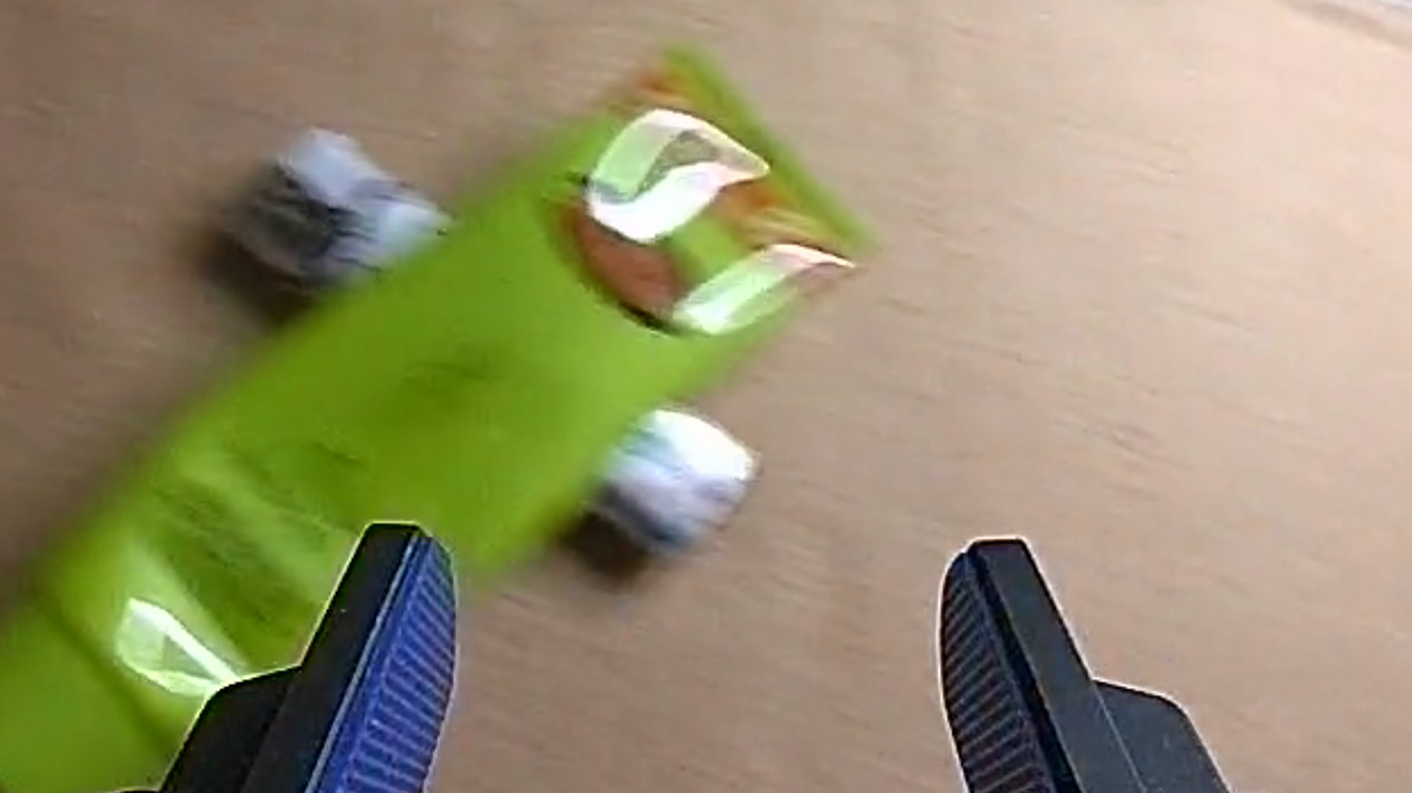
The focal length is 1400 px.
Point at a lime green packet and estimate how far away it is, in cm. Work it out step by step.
Pixel: (377, 445)
Endpoints: (265, 337), (490, 583)
Apparent size = sqrt((490 - 265)^2 + (583 - 337)^2) = 333 px
Actual size ≈ 4.5 cm
Distance from the camera = focal length * actual size / apparent size = 1400 * 4.5 / 333 = 18.9 cm
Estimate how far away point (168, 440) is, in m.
0.170
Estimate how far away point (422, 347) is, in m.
0.189
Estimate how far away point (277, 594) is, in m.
0.164
